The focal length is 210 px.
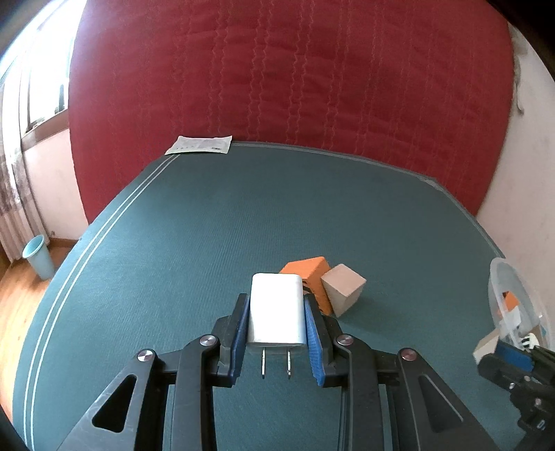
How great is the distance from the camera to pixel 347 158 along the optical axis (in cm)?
49.5

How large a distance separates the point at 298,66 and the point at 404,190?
386 millimetres

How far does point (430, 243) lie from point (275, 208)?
24.8 cm

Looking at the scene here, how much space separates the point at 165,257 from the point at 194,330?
3.56 inches

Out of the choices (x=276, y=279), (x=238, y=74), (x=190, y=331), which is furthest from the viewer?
(x=238, y=74)

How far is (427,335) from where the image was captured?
0.530 feet

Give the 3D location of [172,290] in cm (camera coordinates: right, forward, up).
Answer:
(-9.7, 17.4, -4.2)

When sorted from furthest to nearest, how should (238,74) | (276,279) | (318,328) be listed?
(238,74) → (276,279) → (318,328)

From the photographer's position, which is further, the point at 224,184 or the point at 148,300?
the point at 224,184

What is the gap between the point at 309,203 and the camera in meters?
0.31

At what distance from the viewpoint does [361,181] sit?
399mm

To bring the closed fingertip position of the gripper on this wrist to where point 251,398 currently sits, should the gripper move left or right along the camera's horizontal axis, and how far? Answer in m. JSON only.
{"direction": "left", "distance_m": 0.019}

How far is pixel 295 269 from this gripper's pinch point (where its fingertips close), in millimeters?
51

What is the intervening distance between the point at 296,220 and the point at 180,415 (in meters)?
0.25

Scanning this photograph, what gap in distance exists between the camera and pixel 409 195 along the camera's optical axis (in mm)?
392

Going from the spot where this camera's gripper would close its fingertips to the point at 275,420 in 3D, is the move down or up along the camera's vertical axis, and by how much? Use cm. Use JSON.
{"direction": "down", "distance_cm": 8.2}

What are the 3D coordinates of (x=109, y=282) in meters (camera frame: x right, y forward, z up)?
(-0.172, 0.165, -0.039)

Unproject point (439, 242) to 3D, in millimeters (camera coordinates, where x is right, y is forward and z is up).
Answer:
(262, 283, 2)

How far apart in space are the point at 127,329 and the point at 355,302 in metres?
0.21

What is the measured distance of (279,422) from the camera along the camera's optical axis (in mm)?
106

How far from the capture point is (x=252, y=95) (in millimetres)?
426

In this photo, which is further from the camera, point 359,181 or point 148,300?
point 359,181

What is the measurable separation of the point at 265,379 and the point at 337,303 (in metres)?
0.08

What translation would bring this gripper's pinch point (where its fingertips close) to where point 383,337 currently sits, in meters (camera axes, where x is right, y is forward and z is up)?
(0.092, 0.031, -0.048)

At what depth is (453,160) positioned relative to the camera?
53.2cm

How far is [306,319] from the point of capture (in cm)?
10.5

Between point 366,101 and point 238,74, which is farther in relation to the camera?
point 366,101
